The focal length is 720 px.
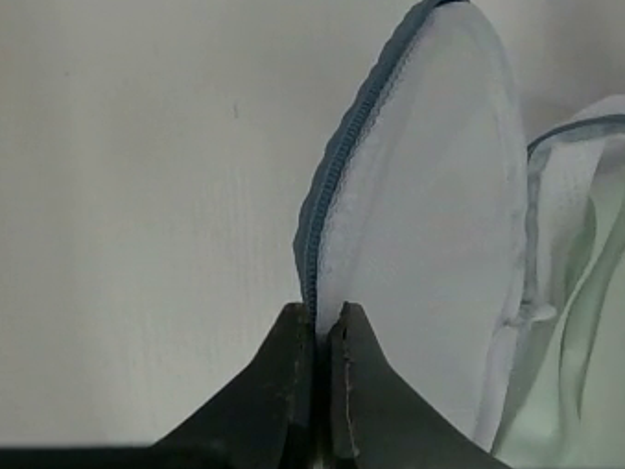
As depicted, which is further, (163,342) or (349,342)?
(163,342)

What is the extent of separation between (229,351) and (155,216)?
0.079 metres

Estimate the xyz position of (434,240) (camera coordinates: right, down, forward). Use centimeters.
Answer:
(3.0, 0.2, 17.8)

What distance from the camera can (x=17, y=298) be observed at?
37.5 cm

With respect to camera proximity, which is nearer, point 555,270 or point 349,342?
point 349,342

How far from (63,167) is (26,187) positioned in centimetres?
2.2

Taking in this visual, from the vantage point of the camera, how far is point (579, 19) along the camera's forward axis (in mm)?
344

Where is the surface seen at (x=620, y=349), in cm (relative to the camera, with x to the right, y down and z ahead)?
(13.0, 4.9, 30.2)

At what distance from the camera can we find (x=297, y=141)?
1.173 ft

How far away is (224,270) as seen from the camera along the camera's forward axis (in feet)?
1.209

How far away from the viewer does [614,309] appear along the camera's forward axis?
0.980ft

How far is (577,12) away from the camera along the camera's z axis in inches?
13.52

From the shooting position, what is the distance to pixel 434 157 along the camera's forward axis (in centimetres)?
17.3

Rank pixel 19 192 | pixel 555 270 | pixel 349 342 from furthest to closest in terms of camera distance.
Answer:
1. pixel 19 192
2. pixel 555 270
3. pixel 349 342

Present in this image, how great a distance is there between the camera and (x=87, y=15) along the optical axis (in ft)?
1.158

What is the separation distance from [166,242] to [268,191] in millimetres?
58

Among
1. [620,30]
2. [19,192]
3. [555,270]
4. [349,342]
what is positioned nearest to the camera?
[349,342]

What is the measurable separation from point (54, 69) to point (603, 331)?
0.934 feet

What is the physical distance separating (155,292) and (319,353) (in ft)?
0.885

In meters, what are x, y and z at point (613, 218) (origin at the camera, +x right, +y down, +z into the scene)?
(0.123, -0.006, 0.293)

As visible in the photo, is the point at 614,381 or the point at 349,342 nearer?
the point at 349,342

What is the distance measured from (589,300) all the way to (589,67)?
121mm

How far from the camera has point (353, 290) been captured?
0.146m
